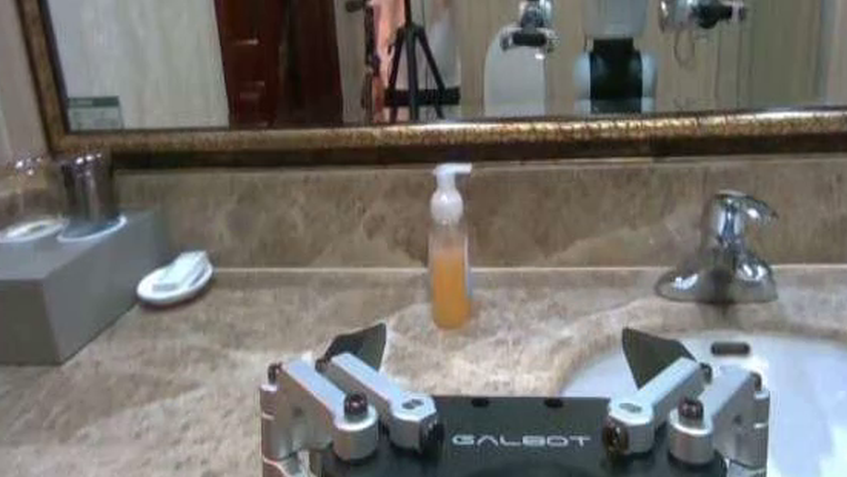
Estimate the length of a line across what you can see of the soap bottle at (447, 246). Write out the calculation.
Actual size ≈ 5.1 cm
Edge pixels: (429, 246), (466, 247)
Size in the image = sqrt((466 - 429)^2 + (247 - 246)^2) = 37 px
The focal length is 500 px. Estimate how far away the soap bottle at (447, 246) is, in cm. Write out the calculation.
Depth = focal length * actual size / size in the image = 500 * 5.1 / 37 = 68.9 cm
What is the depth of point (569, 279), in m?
0.778
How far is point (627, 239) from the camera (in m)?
0.782
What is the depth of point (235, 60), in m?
2.106
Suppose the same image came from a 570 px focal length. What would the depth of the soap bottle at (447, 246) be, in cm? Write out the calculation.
Depth = focal length * actual size / size in the image = 570 * 5.1 / 37 = 78.6 cm
